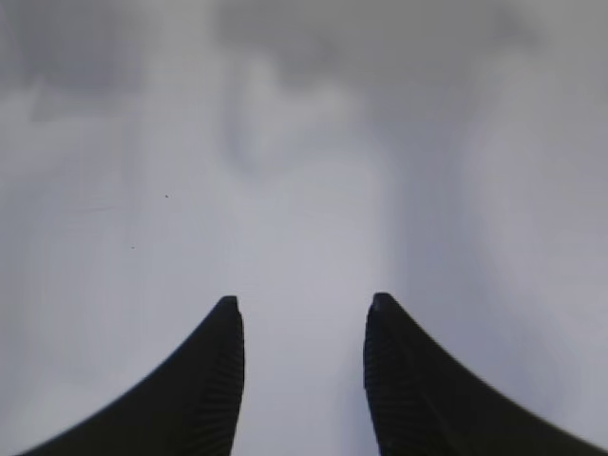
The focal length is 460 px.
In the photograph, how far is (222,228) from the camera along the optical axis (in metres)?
0.303

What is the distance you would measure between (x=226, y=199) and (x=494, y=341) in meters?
0.194

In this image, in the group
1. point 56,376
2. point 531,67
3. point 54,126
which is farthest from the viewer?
point 56,376

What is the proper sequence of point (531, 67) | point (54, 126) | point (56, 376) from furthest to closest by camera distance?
point (56, 376)
point (54, 126)
point (531, 67)

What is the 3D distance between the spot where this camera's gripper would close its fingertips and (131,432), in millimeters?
61

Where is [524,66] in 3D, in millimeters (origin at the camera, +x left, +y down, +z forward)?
(-125, -82, 268)

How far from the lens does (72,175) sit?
0.306 metres

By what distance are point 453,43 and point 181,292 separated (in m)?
0.230

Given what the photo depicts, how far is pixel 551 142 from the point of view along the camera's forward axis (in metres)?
0.274

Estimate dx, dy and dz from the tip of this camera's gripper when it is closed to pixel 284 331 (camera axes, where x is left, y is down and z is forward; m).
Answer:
(0.013, 0.056, 0.192)

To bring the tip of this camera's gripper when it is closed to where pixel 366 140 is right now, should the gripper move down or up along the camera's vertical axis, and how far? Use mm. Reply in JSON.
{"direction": "up", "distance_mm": 68}

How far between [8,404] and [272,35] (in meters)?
0.323

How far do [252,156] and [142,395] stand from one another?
227mm

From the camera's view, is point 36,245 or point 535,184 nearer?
point 535,184

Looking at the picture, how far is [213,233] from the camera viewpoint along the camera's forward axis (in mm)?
305

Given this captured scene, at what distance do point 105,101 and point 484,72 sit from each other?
23.0cm

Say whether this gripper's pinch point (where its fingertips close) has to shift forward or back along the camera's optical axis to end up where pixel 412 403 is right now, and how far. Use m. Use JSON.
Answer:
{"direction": "back", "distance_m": 0.043}

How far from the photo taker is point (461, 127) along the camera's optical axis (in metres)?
0.278

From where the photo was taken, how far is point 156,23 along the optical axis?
0.283 m

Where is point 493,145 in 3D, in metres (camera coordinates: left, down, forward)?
(-0.111, -0.038, 0.278)

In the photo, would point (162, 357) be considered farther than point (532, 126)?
Yes

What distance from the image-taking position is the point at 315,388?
12.55 inches

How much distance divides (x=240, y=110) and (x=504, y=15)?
16.1cm

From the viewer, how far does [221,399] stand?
0.094 metres

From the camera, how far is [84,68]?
292mm

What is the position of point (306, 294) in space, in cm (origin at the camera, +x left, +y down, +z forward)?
(0.0, 5.5, 30.7)

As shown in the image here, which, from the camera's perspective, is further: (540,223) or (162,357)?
(162,357)
